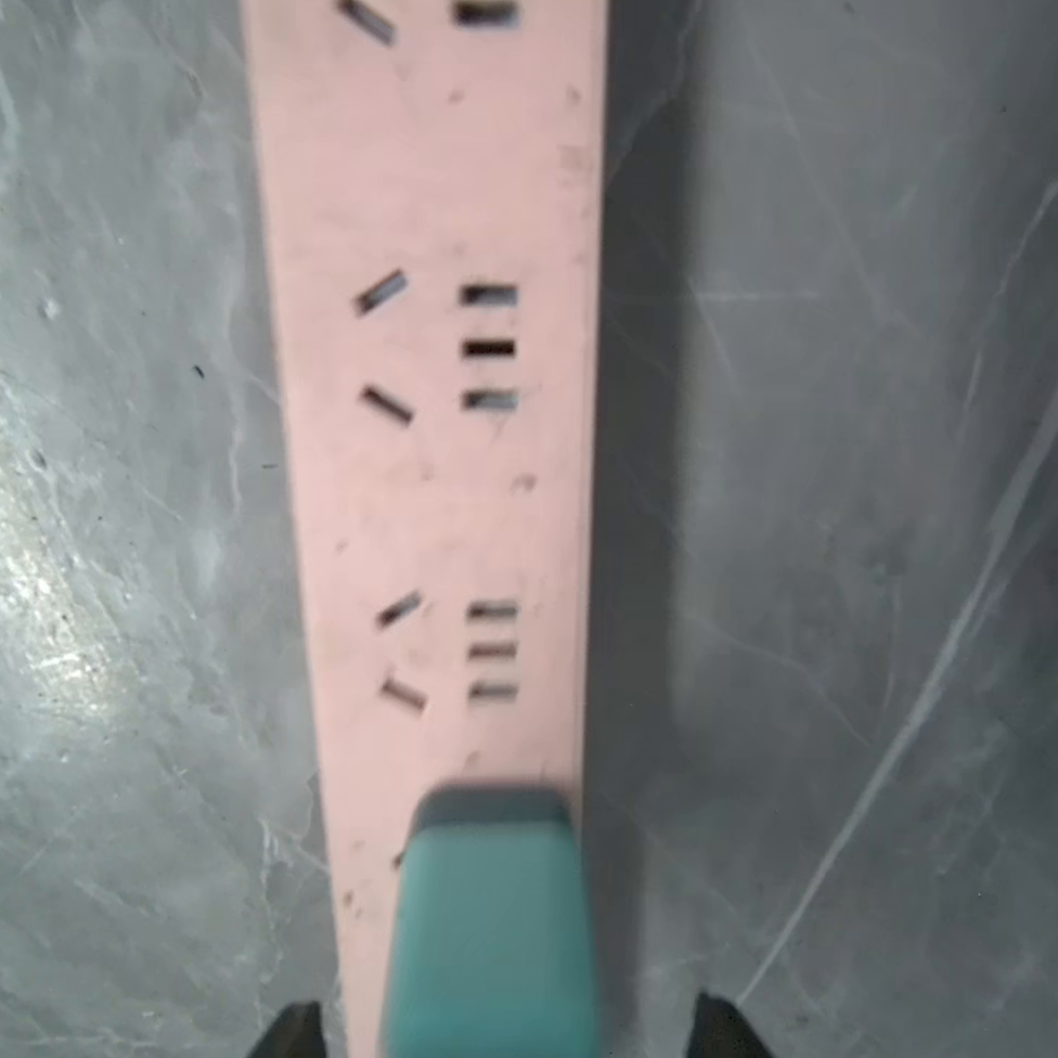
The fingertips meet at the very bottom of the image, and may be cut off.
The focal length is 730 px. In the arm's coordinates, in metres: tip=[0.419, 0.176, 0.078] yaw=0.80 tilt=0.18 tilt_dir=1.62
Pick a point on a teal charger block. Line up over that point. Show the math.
Teal charger block: at (487, 1010)
Going straight down, the gripper lands at: (489, 1044)
Offset right in the image ≈ -0.001 m
Offset up in the image ≈ 0.005 m
Image right, in the arm's axes = (cos(yaw), sin(yaw)) = (cos(0.80), sin(0.80)) = (0.697, 0.717)
Image up, in the arm's axes = (-sin(yaw), cos(yaw)) = (-0.717, 0.697)
Move = offset right × image right + offset up × image up = -0.001 × (0.697, 0.717) + 0.005 × (-0.717, 0.697) = (-0.004, 0.003) m
Goal = tip + move = (0.419, 0.176) + (-0.004, 0.003) = (0.415, 0.179) m
Length of the move = √((-0.004)² + 0.003²) = 0.005 m
Already lined up (within 0.02 m)? 0.005 < 0.02, so yes
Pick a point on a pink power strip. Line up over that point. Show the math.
Pink power strip: at (427, 387)
Going straight down, the gripper lands at: (489, 1044)
Offset right in the image ≈ -0.005 m
Offset up in the image ≈ 0.076 m
Image right, in the arm's axes = (cos(yaw), sin(yaw)) = (cos(0.80), sin(0.80)) = (0.697, 0.717)
Image up, in the arm's axes = (-sin(yaw), cos(yaw)) = (-0.717, 0.697)
Move = offset right × image right + offset up × image up = -0.005 × (0.697, 0.717) + 0.076 × (-0.717, 0.697) = (-0.058, 0.049) m
Goal = tip + move = (0.419, 0.176) + (-0.058, 0.049) = (0.361, 0.225) m
Length of the move = √((-0.058)² + 0.049²) = 0.076 m
Already lined up (within 0.02 m)? 0.076 ≥ 0.02, so no
